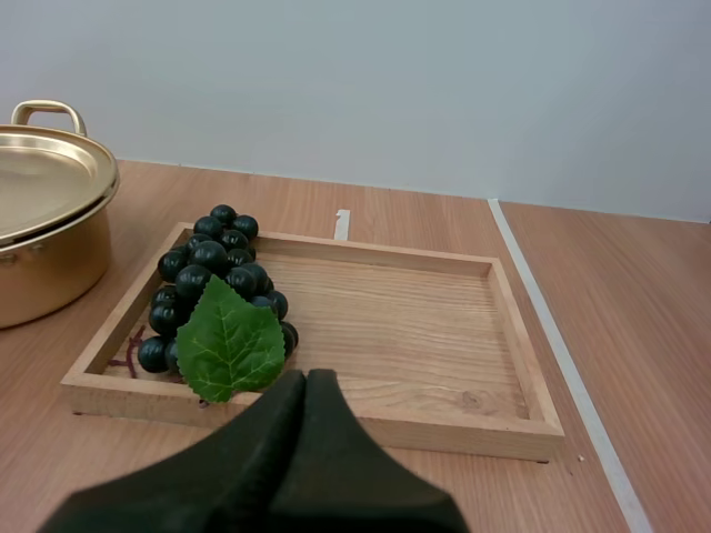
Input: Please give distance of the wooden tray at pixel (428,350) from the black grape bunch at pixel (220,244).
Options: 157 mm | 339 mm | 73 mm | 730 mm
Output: 157 mm
